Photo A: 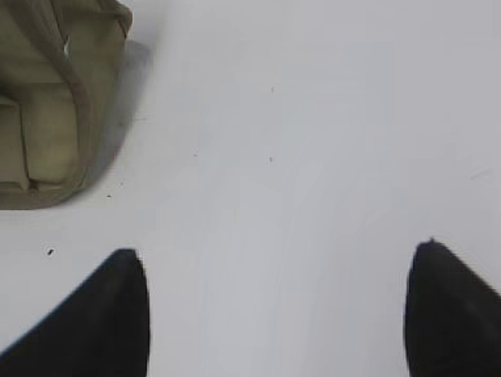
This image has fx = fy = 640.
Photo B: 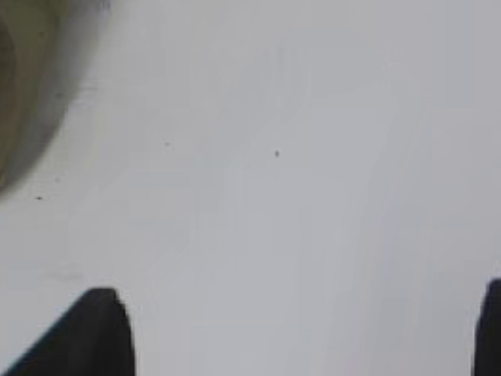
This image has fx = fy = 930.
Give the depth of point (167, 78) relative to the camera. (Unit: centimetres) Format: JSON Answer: {"value_cm": 46.2}
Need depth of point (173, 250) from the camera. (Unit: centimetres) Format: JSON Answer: {"value_cm": 40.8}
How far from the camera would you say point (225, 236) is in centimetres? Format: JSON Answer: {"value_cm": 40.9}
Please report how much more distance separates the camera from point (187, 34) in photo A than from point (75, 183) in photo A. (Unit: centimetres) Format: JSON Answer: {"value_cm": 8.1}
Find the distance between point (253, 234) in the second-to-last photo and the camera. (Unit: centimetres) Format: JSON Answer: {"value_cm": 40.0}
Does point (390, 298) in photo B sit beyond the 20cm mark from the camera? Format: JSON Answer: {"value": true}
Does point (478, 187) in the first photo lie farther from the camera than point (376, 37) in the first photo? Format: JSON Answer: {"value": false}
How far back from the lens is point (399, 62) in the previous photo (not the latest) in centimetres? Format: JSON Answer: {"value_cm": 46.3}
